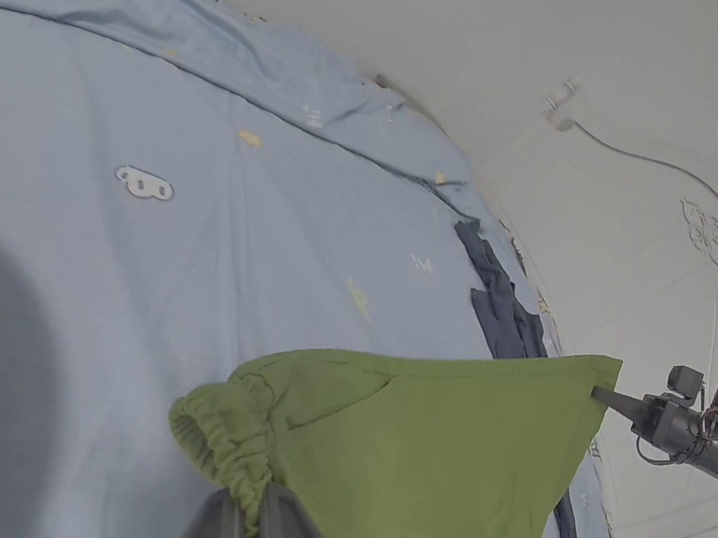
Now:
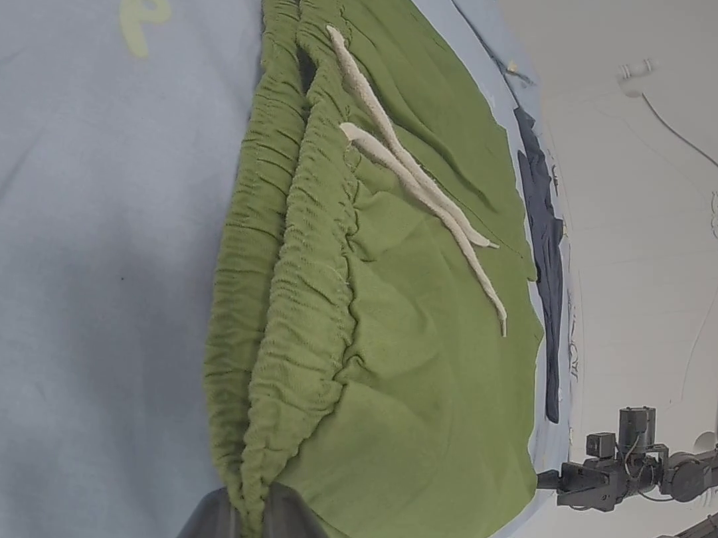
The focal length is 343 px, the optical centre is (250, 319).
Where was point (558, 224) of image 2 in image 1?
[535, 319]
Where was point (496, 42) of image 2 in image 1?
[416, 165]
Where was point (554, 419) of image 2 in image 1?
out of view
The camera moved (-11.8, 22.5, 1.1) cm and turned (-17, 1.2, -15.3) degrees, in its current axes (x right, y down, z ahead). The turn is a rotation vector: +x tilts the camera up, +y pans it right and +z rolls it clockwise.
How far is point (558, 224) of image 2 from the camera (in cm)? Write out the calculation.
Same point in image 1: (535, 319)
Lens distortion: too large to triangulate
Depth by eye ≈ 67.0 cm
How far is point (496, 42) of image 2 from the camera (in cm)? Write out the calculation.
Same point in image 1: (416, 165)
Lens distortion: too large to triangulate
Depth by eye ≈ 53.2 cm
